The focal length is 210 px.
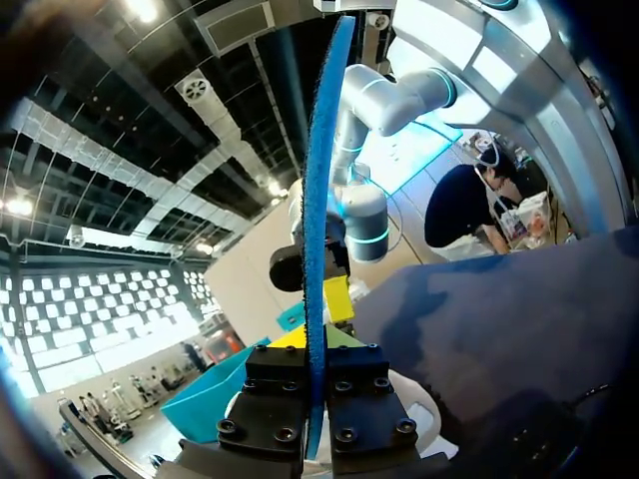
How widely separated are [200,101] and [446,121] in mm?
4540

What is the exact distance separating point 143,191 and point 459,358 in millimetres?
5851

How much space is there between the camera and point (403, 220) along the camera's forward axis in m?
2.138

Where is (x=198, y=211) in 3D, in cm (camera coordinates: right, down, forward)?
(-369.8, -103.2, 573.1)

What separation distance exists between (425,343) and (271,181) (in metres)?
7.297

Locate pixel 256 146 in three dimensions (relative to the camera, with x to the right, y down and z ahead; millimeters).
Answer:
(-1784, -2840, 5455)

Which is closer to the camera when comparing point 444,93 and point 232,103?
point 444,93

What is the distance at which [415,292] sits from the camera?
0.575 meters

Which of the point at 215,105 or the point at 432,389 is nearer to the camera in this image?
the point at 432,389

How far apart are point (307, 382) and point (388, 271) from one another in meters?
2.185

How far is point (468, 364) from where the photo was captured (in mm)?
191

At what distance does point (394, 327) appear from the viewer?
0.465 m

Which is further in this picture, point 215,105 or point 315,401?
point 215,105

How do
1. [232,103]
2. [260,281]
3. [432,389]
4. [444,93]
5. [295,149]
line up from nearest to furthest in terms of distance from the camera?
[432,389] < [444,93] < [260,281] < [232,103] < [295,149]

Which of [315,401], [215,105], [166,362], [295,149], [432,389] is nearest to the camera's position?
[315,401]

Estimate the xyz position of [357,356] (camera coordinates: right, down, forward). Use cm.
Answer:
(1.6, 4.4, 7.4)

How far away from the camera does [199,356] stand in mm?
4814

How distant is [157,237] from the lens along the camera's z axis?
5.530 meters

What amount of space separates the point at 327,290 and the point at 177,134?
521.1 cm

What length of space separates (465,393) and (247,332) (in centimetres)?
266.0

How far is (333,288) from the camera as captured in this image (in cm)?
19.0

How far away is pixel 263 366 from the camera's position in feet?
0.220

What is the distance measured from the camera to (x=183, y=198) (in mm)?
4930
